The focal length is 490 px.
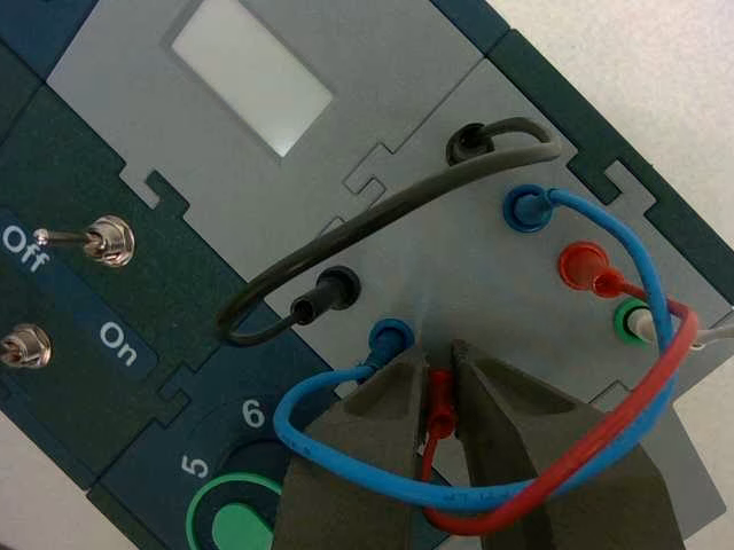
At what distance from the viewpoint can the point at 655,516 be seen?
68 mm

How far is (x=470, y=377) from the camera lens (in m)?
0.110

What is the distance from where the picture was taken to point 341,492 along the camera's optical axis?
0.236 ft

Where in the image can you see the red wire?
[627, 406]

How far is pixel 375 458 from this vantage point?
75 mm

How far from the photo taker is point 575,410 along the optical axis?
0.284 ft

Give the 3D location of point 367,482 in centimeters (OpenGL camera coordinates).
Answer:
(0.0, -3.0, -6.9)

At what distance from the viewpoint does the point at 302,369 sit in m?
0.181

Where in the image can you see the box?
(408,264)

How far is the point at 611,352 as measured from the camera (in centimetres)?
14.4

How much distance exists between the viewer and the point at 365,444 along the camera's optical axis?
7.8 cm

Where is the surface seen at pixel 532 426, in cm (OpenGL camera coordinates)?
(2.9, -2.6, -8.1)
